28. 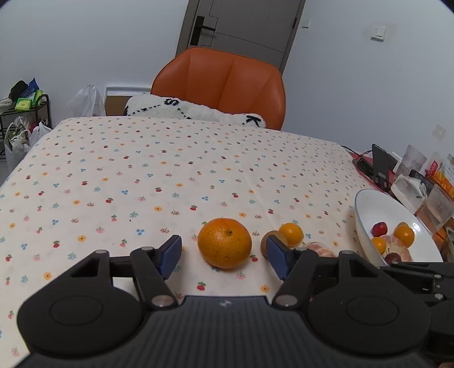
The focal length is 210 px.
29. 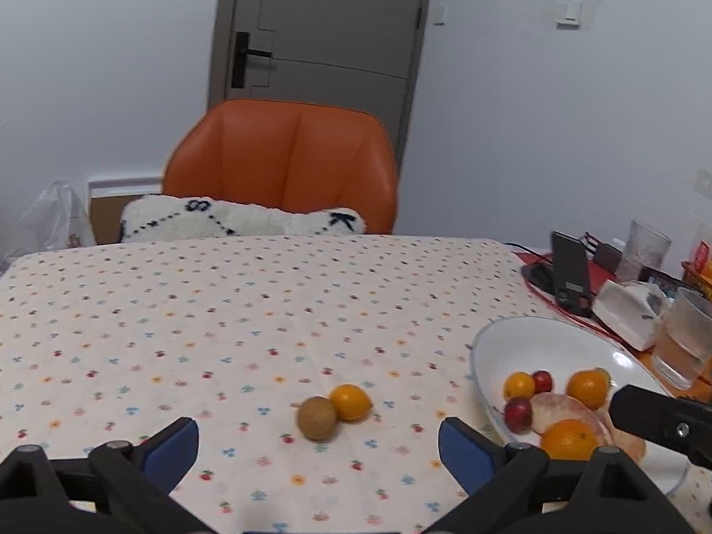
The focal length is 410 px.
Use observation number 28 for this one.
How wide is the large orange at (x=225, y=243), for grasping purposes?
42 millimetres.
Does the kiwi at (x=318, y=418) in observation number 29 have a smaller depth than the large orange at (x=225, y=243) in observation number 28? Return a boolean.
False
